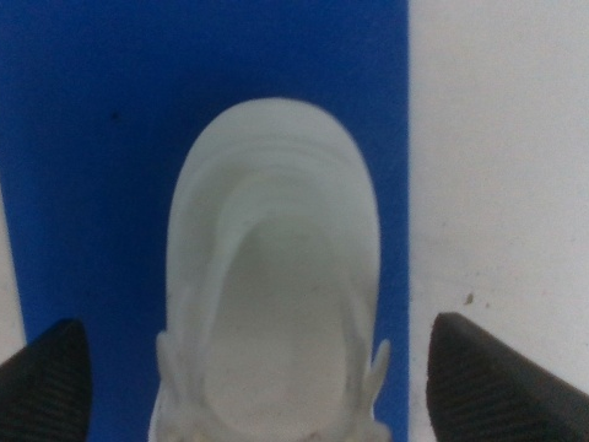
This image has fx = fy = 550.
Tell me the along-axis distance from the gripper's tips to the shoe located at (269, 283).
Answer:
1.3 cm
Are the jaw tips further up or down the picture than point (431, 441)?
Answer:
up
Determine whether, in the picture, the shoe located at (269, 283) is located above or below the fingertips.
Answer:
above
